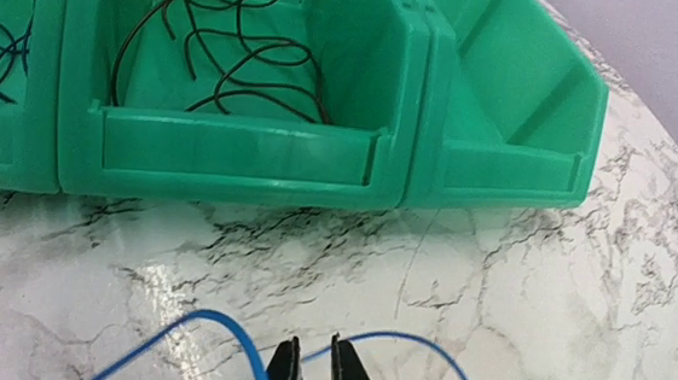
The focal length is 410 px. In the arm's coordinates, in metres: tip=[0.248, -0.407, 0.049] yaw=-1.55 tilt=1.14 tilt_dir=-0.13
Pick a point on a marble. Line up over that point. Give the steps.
Marble: at (561, 308)
Going straight down, the gripper lands at: (279, 377)
Offset right in the image ≈ 0.148 m
Offset up in the image ≈ 0.027 m
Image right, in the arm's axes = (cos(yaw), sin(yaw)) = (cos(-1.55), sin(-1.55)) = (0.021, -1.000)
Image up, in the arm's axes = (-sin(yaw), cos(yaw)) = (1.000, 0.021)
Move = offset right × image right + offset up × image up = 0.148 × (0.021, -1.000) + 0.027 × (1.000, 0.021) = (0.030, -0.147) m
Target = tip + move = (0.248, -0.407) + (0.030, -0.147) = (0.278, -0.554) m
Length of the move = √(0.030² + (-0.147)²) = 0.150 m
Lined up before moving (within 0.02 m)? 0.150 ≥ 0.02, so no
